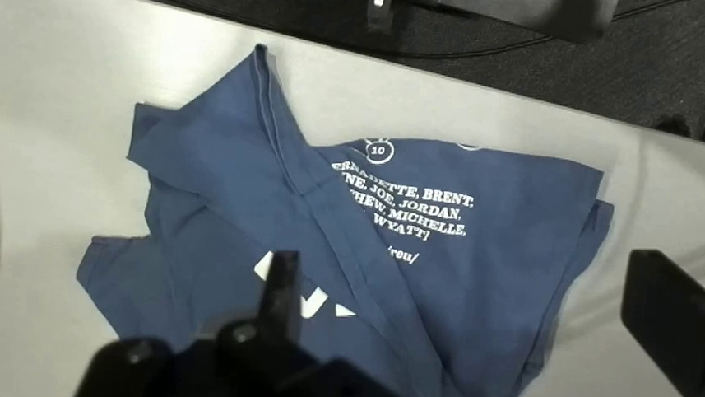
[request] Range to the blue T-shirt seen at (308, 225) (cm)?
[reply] 58.0
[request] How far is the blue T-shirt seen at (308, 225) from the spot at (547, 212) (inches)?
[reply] 8.8
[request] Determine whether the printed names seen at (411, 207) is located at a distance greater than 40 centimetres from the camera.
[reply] yes
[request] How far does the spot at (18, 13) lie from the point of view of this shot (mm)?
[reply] 574
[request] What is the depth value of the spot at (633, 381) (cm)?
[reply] 61.8
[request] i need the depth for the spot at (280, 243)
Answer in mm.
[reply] 589
